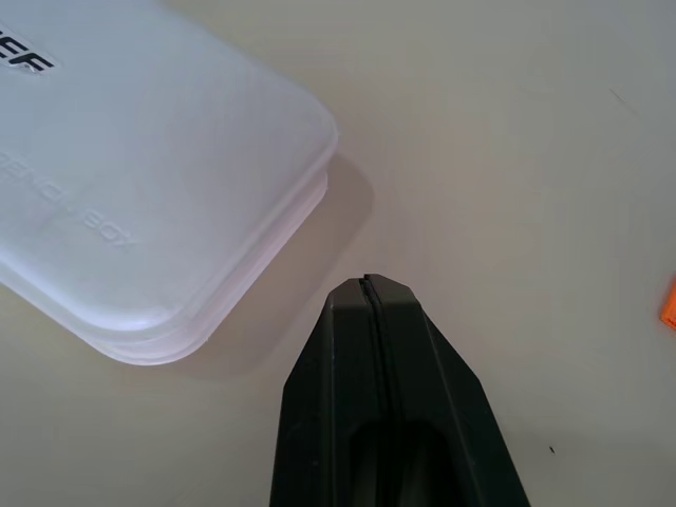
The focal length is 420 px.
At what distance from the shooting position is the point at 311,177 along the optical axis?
109mm

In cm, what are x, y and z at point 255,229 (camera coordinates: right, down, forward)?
(-1.8, -0.5, 9.7)

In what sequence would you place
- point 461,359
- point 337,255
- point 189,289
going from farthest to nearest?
point 337,255 → point 189,289 → point 461,359

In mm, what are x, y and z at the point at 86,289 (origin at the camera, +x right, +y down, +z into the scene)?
(-52, 8, 87)

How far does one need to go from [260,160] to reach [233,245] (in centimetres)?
2.5

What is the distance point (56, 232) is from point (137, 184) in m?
0.02

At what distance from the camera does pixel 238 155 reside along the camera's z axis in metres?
0.11

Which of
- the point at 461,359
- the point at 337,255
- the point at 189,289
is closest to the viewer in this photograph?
the point at 461,359

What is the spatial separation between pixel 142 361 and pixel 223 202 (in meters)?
0.04

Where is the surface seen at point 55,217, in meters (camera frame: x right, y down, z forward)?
(-0.063, -0.008, 0.093)

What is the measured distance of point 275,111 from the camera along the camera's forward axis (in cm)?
11.5

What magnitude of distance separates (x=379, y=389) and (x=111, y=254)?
6.7cm

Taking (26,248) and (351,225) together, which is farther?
(351,225)

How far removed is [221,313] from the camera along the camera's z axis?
10.1 cm

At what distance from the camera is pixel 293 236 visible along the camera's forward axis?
0.12m

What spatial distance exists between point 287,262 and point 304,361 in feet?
0.18

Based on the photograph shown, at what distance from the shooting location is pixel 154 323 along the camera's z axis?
0.283 ft

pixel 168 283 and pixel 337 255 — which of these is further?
pixel 337 255

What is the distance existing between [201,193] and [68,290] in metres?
0.04

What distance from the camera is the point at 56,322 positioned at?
10.2 cm

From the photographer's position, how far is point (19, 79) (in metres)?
0.11

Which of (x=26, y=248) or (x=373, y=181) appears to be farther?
(x=373, y=181)

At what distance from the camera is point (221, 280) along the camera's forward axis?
0.09 meters
